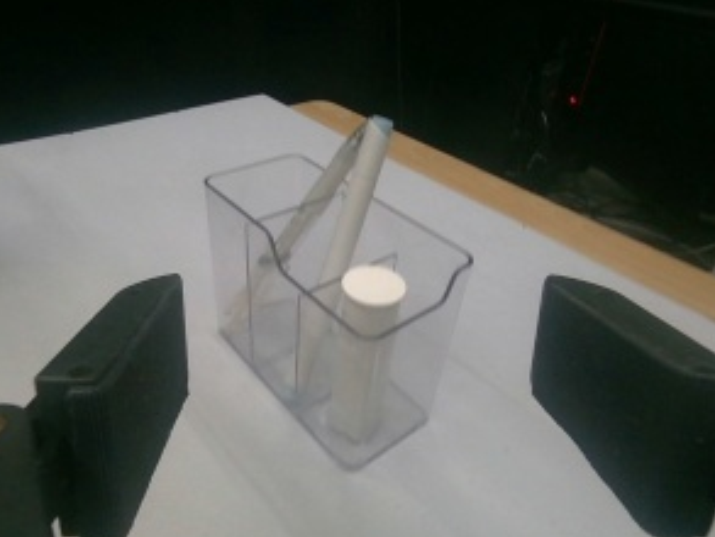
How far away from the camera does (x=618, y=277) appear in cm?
41.3

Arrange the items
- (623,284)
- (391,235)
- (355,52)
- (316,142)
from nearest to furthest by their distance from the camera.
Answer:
(391,235) < (623,284) < (316,142) < (355,52)

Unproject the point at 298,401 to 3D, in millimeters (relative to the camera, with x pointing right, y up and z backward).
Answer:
(-30, -66, -260)

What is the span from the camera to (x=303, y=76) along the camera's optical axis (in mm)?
1186

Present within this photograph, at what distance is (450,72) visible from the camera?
5.593ft

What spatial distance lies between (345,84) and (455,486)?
1.23 m

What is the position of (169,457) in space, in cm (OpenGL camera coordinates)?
(-9.0, -9.1, -24.4)

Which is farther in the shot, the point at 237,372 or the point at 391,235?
the point at 237,372

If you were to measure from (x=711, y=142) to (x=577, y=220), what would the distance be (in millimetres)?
1369

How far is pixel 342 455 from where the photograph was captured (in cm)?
25.1

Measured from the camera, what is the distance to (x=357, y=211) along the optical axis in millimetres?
254

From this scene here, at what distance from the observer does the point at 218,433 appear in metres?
0.26

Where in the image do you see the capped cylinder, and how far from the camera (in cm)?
(369, 338), 20.1 cm

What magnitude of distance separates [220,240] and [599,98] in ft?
6.34

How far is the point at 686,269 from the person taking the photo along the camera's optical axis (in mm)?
465

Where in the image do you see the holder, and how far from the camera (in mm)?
(335, 318), 209 mm

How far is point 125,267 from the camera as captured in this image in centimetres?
36.1

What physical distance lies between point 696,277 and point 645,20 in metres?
0.75

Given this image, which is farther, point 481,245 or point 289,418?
point 481,245

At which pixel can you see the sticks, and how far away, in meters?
(352, 211), 0.254 meters
